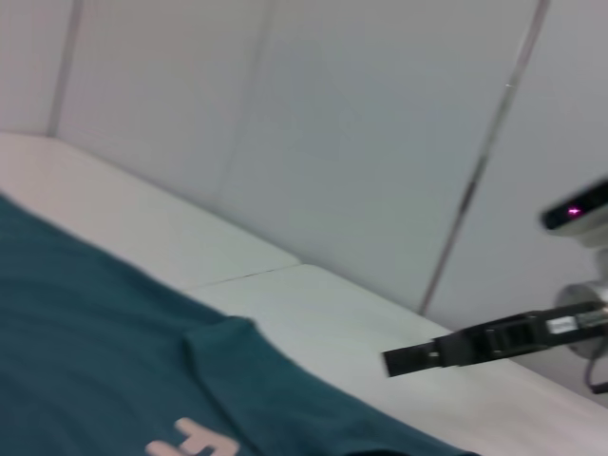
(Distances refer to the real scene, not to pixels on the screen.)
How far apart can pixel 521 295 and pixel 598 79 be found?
0.935 feet

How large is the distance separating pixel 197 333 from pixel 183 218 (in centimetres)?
41.4

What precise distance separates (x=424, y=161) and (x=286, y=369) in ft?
1.38

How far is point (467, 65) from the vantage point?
77.0 cm

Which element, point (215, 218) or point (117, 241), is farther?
point (215, 218)

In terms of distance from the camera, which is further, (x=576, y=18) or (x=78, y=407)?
(x=576, y=18)

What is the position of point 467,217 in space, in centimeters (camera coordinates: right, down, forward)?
(23.1, -2.0, 78.9)

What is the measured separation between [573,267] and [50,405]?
62.9 centimetres

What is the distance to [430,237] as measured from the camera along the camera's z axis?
812 millimetres

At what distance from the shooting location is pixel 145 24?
98.6 cm

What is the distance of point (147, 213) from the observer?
85.0cm

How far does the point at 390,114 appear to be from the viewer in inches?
32.32

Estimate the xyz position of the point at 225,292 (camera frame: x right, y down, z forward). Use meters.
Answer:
(-0.082, 0.069, 0.658)

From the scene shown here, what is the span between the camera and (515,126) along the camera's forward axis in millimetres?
752

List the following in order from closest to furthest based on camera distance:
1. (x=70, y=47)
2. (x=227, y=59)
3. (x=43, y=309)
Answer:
1. (x=43, y=309)
2. (x=227, y=59)
3. (x=70, y=47)

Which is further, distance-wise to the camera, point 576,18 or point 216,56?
point 216,56

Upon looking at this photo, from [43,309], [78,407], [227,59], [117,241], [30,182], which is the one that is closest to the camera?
[78,407]

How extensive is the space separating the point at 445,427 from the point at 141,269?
33.1 cm

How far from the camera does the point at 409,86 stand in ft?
2.64

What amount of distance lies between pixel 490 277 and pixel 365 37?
37.8cm

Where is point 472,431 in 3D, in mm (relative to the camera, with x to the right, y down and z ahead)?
(160, 183, 534)

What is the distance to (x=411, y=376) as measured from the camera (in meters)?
0.61

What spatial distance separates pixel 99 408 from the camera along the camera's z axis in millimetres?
381
